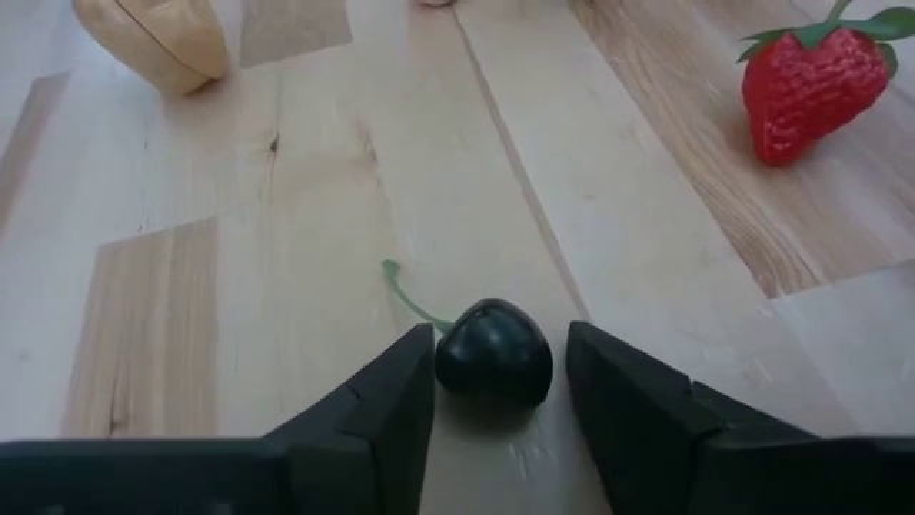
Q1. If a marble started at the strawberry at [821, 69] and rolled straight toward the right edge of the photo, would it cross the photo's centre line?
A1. no

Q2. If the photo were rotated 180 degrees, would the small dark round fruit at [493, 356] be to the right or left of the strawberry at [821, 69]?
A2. right

